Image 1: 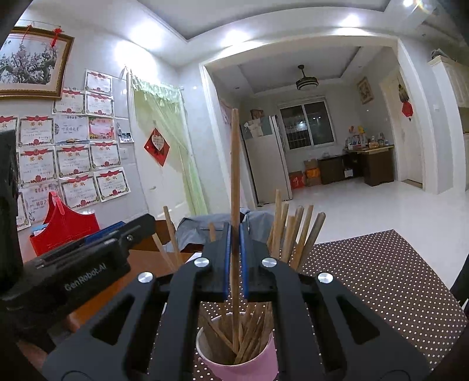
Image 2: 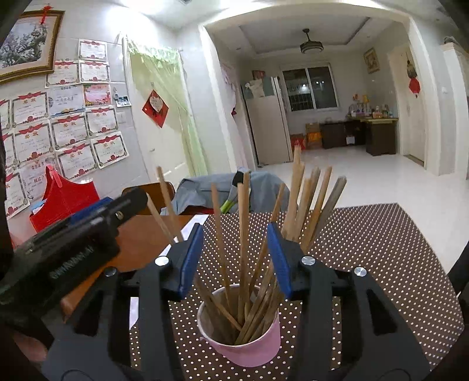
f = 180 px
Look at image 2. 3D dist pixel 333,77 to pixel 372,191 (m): 3.37
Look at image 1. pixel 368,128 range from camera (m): 3.33
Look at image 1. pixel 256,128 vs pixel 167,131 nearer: pixel 167,131
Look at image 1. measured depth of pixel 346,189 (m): 3.02
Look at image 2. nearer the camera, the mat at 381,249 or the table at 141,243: mat
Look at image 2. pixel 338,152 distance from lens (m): 3.30
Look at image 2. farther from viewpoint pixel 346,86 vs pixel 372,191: pixel 346,86
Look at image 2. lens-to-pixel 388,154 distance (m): 2.49
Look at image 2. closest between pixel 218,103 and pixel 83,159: pixel 83,159
